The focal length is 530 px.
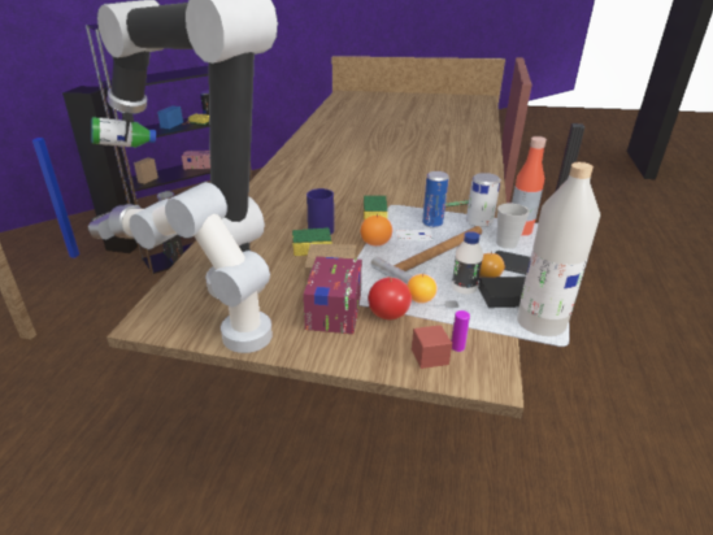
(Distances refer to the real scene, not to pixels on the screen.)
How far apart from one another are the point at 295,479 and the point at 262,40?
1.317 m

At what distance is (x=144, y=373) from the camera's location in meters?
2.019

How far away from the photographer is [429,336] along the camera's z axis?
3.000 feet

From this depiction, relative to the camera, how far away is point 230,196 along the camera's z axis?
963mm

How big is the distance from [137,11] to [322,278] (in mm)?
617

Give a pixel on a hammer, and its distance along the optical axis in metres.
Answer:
[418,259], 1.187 metres

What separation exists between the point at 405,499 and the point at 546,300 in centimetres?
92.5

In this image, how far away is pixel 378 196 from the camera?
1.448 m

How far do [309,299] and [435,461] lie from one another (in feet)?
3.325

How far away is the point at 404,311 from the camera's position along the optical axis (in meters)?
1.003

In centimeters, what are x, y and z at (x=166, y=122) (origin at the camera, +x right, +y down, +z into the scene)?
(-89.4, -68.2, 240.9)

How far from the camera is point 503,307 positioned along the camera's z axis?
1.073 m

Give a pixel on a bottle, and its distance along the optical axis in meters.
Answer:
[530,183], 1.260 meters

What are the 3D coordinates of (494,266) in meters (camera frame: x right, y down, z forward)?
(0.281, -0.001, 1.123)

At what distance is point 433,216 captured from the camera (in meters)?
1.340

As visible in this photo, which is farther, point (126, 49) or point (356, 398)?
point (356, 398)

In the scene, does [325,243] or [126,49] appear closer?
[126,49]

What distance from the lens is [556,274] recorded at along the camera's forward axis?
3.061ft
